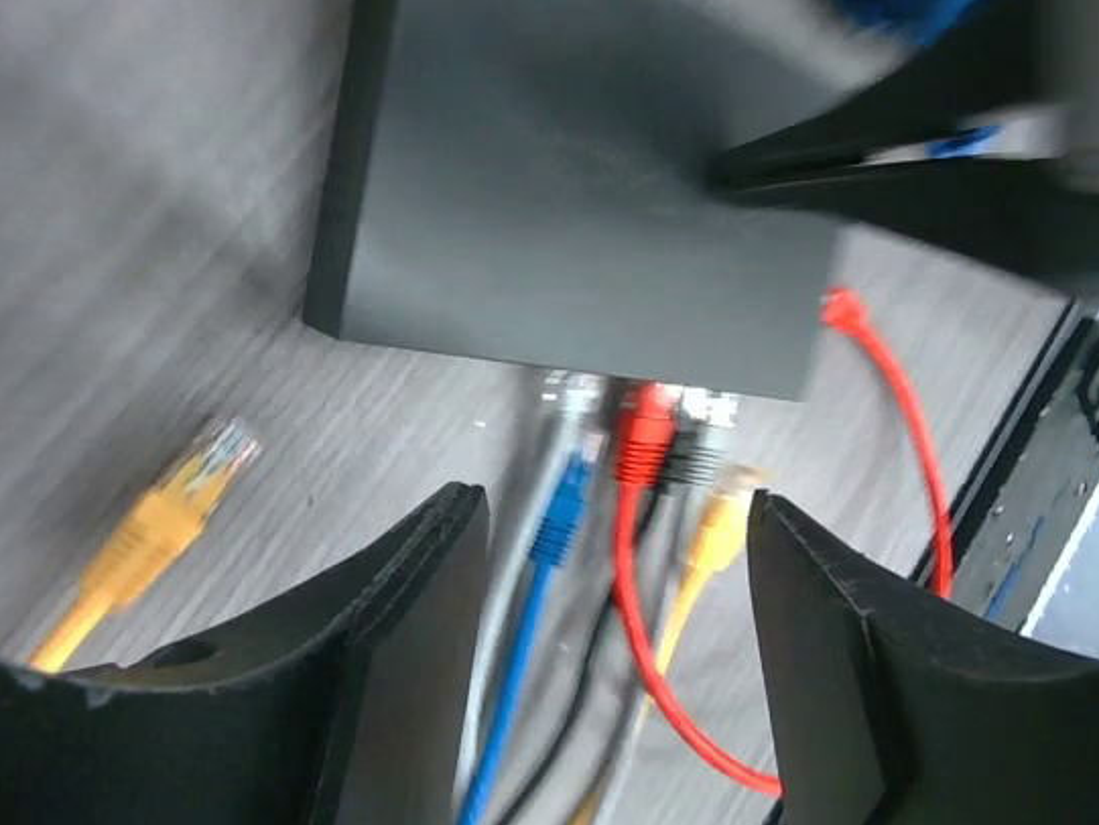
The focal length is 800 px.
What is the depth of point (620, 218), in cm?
20.1
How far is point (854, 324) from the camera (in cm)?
30.9
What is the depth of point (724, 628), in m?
0.310
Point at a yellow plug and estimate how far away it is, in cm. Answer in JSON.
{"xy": [165, 523], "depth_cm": 16.0}
